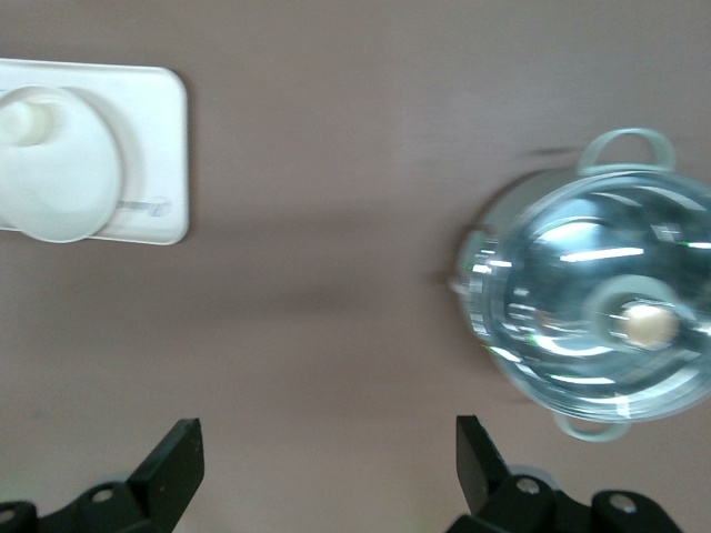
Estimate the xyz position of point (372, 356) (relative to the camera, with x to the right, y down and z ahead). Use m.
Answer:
(0.019, 0.119, 0.575)

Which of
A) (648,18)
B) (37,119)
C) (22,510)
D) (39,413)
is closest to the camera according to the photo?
(22,510)

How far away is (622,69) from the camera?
0.460 m

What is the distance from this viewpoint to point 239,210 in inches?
21.78

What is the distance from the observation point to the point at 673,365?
0.420m

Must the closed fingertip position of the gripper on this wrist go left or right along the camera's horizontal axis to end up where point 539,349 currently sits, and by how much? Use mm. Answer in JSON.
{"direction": "right", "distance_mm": 198}

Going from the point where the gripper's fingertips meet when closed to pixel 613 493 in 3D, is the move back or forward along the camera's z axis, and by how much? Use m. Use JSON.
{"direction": "back", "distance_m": 0.063}

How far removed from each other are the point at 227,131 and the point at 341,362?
0.333 metres

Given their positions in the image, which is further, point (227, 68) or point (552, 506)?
point (227, 68)

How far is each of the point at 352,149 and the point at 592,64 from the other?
0.278 metres

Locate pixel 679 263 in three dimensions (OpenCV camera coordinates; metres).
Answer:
(0.332, -0.005, 0.440)

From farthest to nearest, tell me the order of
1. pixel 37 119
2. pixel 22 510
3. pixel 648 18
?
pixel 37 119 → pixel 648 18 → pixel 22 510

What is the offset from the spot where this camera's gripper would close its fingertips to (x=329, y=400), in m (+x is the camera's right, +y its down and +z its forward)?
(-0.029, 0.124, 0.435)

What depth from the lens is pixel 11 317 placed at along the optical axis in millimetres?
636

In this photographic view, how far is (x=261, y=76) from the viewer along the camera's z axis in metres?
0.511

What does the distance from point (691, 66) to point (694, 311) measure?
259mm

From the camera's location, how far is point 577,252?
0.483 meters

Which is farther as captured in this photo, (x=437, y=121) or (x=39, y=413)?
(x=39, y=413)

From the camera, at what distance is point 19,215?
1.926 ft

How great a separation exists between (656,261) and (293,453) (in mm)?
528

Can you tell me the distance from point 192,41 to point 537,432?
66.1 cm

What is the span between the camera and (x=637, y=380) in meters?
0.433

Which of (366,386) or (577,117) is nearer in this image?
(577,117)

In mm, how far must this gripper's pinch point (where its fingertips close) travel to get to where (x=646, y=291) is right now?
309

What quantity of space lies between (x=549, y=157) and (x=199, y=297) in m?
0.478

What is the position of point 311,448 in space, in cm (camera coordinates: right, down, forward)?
(-6.8, 26.1, 62.1)

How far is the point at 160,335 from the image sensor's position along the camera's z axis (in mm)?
610
